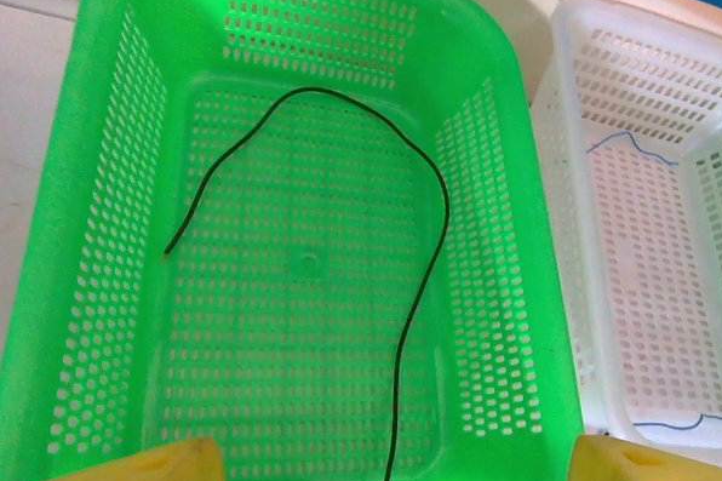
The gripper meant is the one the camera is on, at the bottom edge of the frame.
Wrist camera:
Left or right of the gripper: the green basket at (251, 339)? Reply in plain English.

With respect to the fingers, the green basket at (251, 339) is located on the left.

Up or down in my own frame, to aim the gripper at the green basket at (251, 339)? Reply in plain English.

To aim directly at the green basket at (251, 339), the end effector must shift, in its own frame, down.

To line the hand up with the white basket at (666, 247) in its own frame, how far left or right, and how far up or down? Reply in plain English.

To line the gripper up with the white basket at (666, 247) in its own frame, it should move 0.261 m to the right and 0.092 m down.

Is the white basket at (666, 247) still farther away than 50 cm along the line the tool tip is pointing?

nope

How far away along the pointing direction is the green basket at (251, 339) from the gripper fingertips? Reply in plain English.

The fingertips would draw level with the green basket at (251, 339) after a forward move of 0.192 m.

